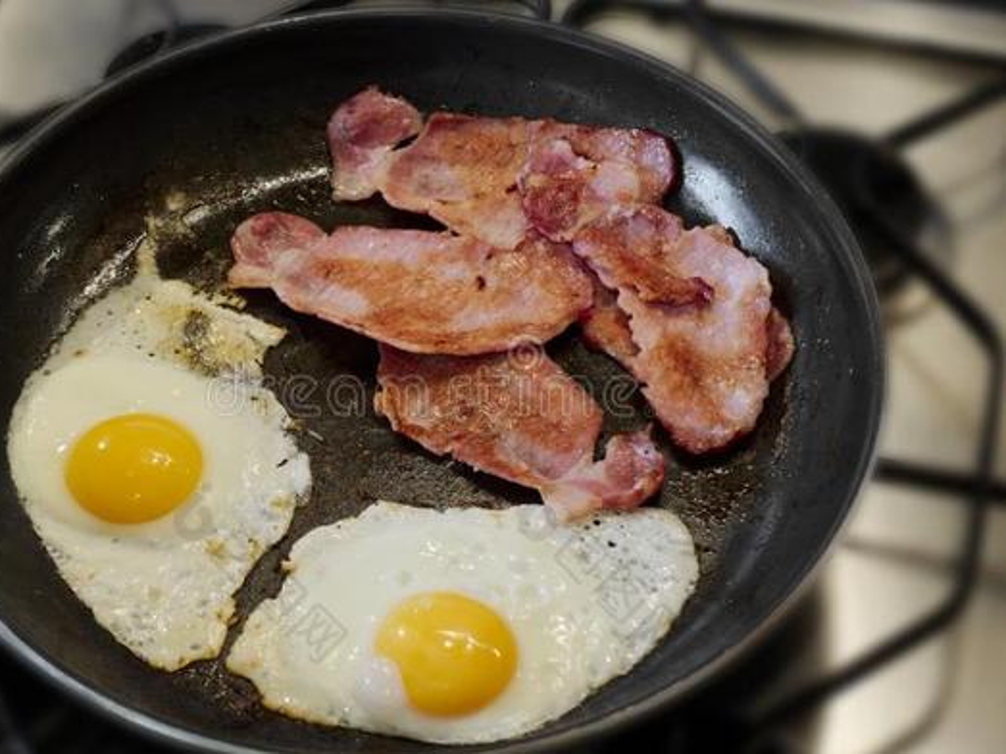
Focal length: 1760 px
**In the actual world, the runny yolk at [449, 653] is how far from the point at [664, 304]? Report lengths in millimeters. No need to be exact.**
126

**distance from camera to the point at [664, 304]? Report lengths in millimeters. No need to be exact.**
513

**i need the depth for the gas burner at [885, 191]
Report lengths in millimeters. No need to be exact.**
664

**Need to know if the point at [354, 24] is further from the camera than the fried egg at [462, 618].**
Yes

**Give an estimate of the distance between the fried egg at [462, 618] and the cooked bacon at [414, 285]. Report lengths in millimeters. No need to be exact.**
112

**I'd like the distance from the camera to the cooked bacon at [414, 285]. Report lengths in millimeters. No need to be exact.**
527

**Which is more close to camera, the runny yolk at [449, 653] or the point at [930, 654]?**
runny yolk at [449, 653]

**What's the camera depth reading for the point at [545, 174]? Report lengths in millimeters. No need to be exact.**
538

